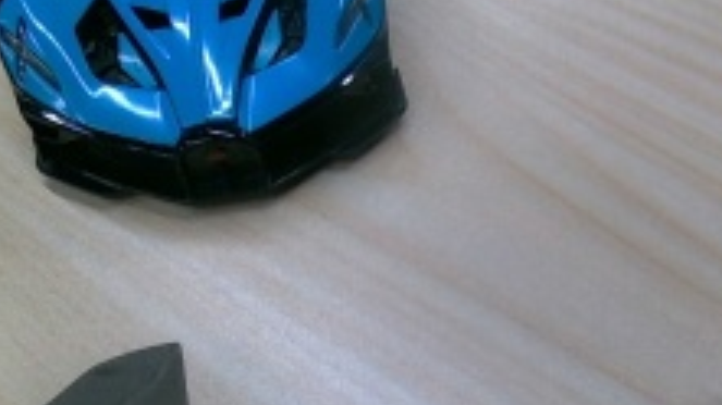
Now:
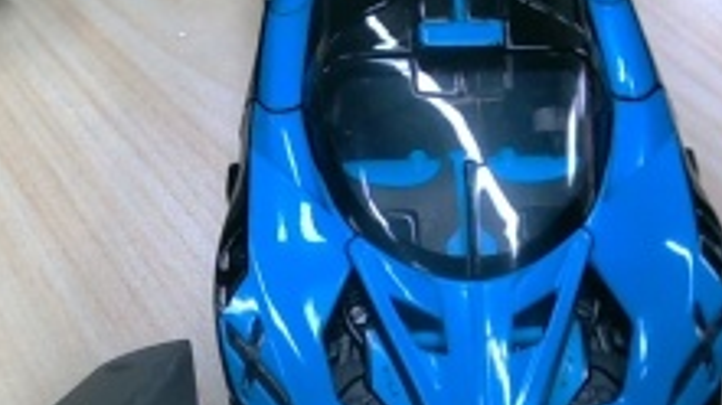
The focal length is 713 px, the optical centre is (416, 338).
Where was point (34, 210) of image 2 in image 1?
out of view
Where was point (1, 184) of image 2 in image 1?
out of view
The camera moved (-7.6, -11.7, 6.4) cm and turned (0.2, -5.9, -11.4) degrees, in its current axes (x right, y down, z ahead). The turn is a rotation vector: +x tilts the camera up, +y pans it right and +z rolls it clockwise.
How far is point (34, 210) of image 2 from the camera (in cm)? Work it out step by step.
Same point in image 1: out of view, so can't triangulate
Depth by eye ≈ 12.7 cm
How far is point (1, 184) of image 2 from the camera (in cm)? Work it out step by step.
Same point in image 1: out of view, so can't triangulate
Depth by eye ≈ 13.0 cm
